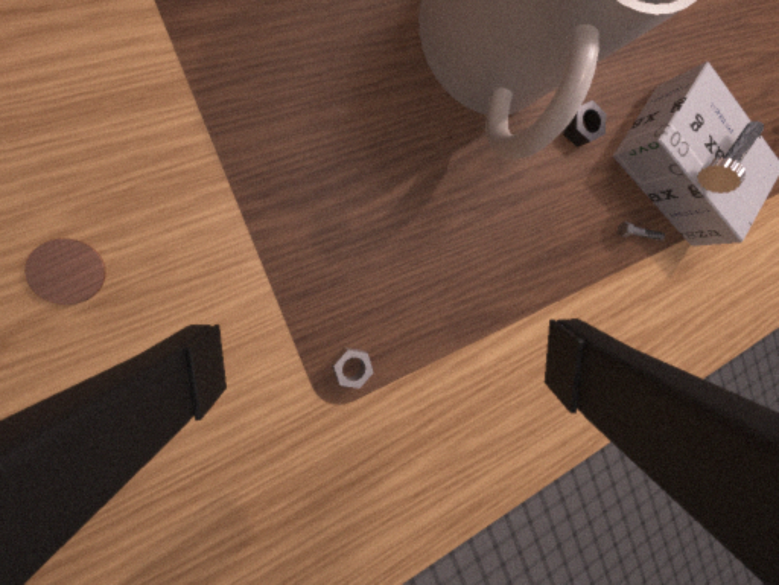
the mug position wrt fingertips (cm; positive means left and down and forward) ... [-5.6, -9.9, 6.1]
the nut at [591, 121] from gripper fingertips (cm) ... 19.0
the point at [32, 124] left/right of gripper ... left
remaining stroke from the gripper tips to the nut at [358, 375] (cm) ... 5.9
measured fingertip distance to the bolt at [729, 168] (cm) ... 20.3
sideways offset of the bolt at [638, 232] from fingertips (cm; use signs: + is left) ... -14.8
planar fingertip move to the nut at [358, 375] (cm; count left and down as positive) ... [1.2, 3.5]
